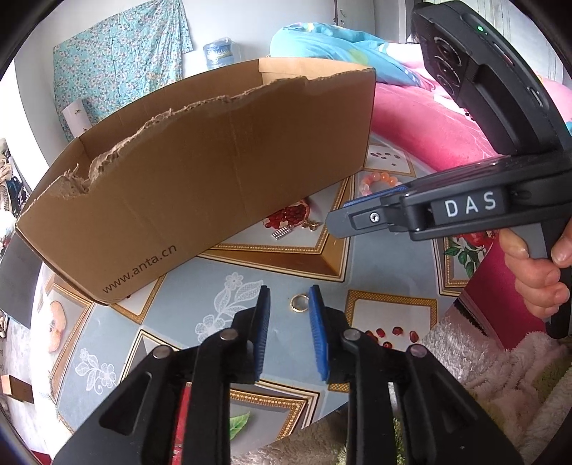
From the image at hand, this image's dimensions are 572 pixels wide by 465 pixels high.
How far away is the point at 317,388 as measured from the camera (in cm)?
10.5

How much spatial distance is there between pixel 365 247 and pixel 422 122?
0.866 feet

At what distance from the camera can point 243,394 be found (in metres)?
0.106

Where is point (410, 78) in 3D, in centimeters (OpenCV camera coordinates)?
(32.5, -42.5, 38.6)

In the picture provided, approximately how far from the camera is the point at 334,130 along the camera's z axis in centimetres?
16.4

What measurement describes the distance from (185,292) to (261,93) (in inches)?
5.83

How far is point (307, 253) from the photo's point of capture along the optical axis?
0.165m

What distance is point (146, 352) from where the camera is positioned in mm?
122

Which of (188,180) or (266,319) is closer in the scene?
(266,319)

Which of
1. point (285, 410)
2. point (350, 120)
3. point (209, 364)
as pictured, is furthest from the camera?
point (350, 120)

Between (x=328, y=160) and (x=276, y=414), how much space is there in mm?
198

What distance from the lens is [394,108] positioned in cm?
29.2

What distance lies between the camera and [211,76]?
242 millimetres

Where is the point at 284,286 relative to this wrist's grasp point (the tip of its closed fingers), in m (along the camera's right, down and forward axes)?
(-0.001, -0.003, 0.019)

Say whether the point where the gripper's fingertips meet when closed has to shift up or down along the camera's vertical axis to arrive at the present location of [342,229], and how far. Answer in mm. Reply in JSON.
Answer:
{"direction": "up", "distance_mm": 42}

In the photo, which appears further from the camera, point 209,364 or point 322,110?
point 322,110

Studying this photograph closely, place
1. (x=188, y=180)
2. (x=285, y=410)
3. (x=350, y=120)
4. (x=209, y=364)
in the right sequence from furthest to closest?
1. (x=350, y=120)
2. (x=188, y=180)
3. (x=285, y=410)
4. (x=209, y=364)

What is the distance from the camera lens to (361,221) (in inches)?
4.67

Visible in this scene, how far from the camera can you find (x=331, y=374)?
2.62 inches

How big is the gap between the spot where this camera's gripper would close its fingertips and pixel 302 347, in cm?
3.3

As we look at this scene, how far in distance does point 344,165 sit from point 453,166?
0.181m

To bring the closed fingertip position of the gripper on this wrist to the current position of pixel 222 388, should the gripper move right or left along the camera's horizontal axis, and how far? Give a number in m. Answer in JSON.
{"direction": "left", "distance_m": 0.019}

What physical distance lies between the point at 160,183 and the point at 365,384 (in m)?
0.140

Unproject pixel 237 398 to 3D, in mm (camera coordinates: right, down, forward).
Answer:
(-29, 93, 104)

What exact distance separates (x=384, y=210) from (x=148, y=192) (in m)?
0.134

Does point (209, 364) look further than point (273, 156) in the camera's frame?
No

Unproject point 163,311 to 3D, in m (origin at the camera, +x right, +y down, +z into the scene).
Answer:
(-0.094, 0.054, 0.143)
